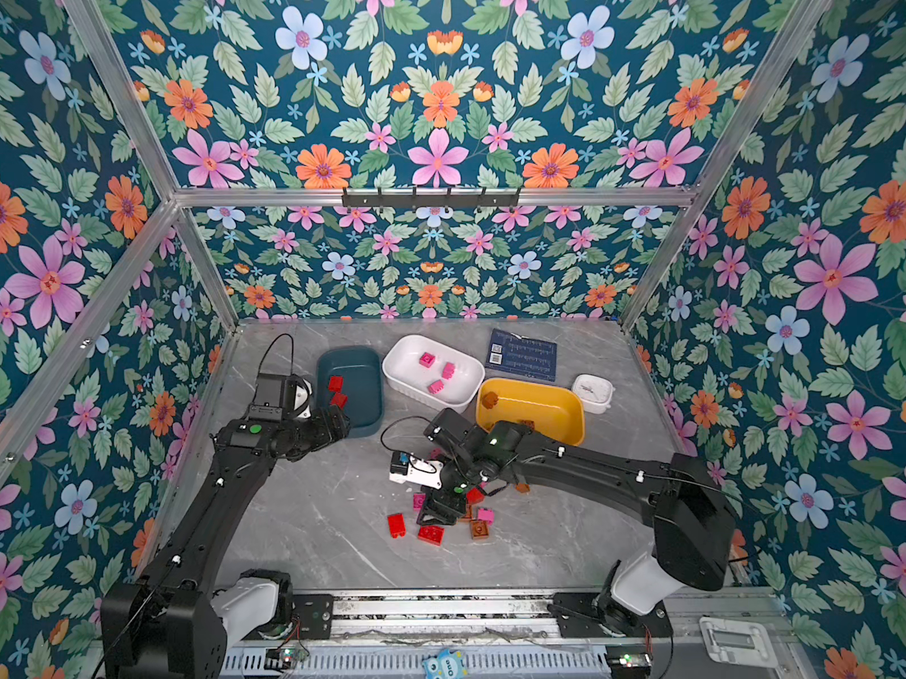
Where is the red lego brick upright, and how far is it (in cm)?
(396, 522), 85.4 cm
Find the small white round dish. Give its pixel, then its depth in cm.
(595, 392), 102.4 cm
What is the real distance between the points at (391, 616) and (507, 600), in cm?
21.8
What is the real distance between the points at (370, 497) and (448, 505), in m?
0.257
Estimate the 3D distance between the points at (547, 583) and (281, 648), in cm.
49.7
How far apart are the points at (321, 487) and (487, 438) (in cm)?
45.9
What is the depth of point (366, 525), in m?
0.860
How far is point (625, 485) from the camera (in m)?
0.473
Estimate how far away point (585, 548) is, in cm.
83.2
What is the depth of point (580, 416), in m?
0.945
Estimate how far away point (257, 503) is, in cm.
88.5
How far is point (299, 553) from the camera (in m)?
0.828
